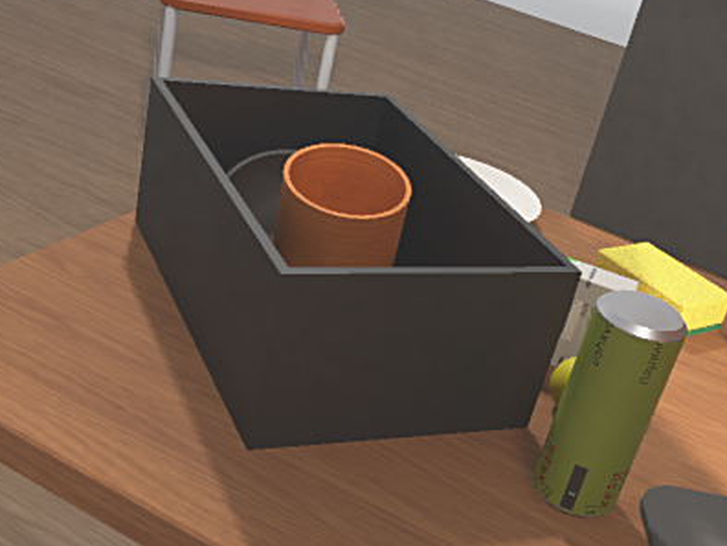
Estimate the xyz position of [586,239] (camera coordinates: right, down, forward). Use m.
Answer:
(0.214, -0.031, 1.037)

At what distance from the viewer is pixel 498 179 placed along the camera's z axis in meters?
1.077

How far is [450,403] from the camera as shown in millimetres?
681

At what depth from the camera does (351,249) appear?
691mm

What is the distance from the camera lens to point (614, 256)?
0.928 metres

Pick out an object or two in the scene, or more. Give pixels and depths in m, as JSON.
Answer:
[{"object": "mug", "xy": [340, 192], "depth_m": 0.761}, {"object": "can", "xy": [608, 401], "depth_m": 0.604}, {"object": "sponge", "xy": [669, 284], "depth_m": 0.901}]

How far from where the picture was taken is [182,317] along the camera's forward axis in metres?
0.752

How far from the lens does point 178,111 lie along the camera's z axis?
76.5 centimetres

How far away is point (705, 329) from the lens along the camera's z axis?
2.977 ft

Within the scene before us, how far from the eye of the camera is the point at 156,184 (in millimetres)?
807
